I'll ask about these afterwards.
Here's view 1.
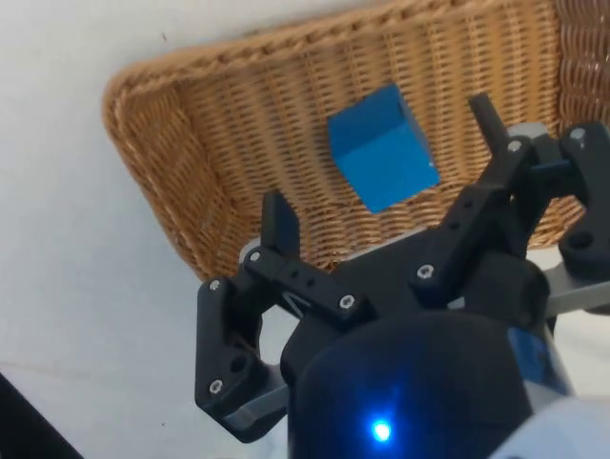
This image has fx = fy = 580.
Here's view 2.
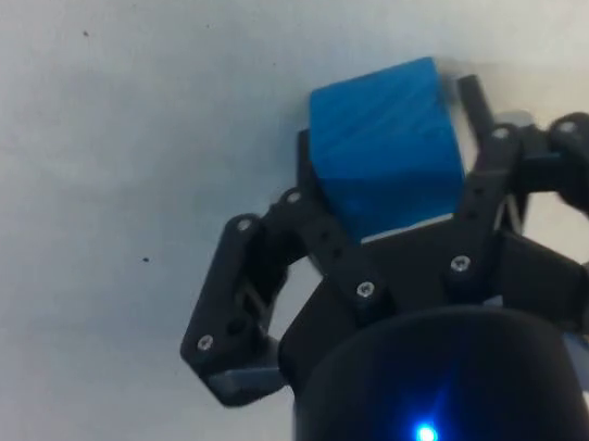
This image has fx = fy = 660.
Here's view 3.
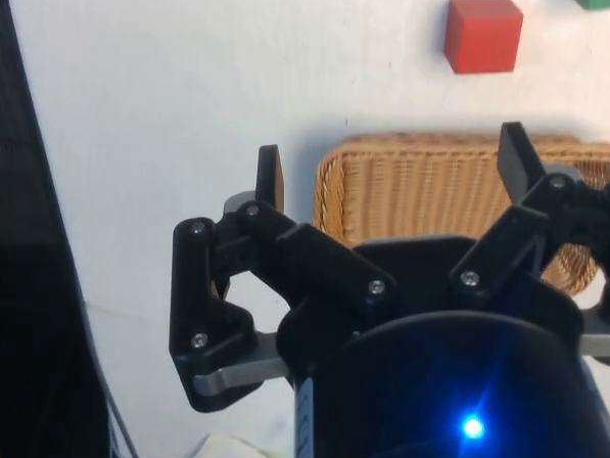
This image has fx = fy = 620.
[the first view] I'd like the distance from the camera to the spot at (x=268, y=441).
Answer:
679 millimeters
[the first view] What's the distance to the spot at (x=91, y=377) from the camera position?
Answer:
600 millimeters
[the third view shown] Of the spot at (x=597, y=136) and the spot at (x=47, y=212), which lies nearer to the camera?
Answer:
the spot at (x=597, y=136)
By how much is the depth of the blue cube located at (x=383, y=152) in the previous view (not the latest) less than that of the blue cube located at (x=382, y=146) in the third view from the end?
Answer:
130 millimeters
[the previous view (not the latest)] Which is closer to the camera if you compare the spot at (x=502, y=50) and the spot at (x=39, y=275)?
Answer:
the spot at (x=502, y=50)
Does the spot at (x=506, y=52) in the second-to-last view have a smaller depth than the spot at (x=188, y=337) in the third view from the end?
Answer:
yes
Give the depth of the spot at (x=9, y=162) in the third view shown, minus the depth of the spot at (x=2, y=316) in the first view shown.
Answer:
963 millimeters
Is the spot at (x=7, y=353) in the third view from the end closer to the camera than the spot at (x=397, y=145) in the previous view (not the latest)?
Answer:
no
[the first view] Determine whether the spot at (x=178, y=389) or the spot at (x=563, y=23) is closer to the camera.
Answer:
the spot at (x=563, y=23)
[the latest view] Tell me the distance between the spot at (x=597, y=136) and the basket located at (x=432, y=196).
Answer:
169 millimeters
